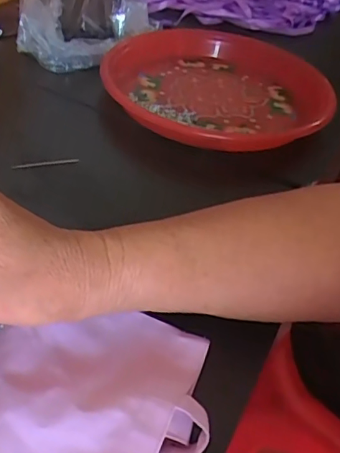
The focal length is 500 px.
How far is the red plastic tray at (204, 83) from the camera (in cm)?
53.0
